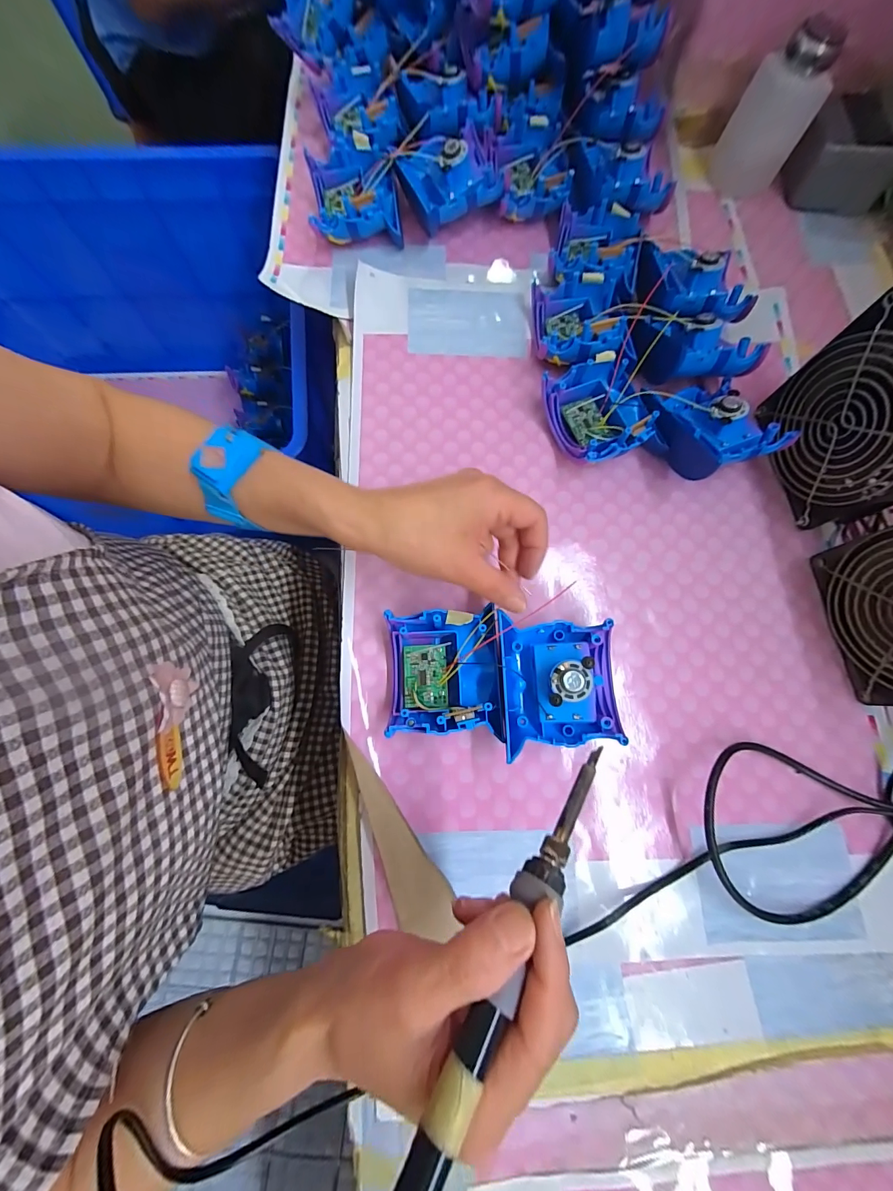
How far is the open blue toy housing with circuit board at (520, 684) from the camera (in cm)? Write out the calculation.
Endpoints: (391, 684), (613, 684)
True span ≈ 15.5 cm
Span in the image = 613 - 391 = 222 px
Focal length ≈ 410 px
Distance = focal length * true span / span in the image = 410 * 15.5 / 222 = 28.6 cm
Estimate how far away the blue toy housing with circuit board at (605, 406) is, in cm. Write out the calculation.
Endpoints: (546, 417), (653, 417)
True span ≈ 9.0 cm
Span in the image = 653 - 546 = 107 px
Distance = focal length * true span / span in the image = 410 * 9.0 / 107 = 34.5 cm
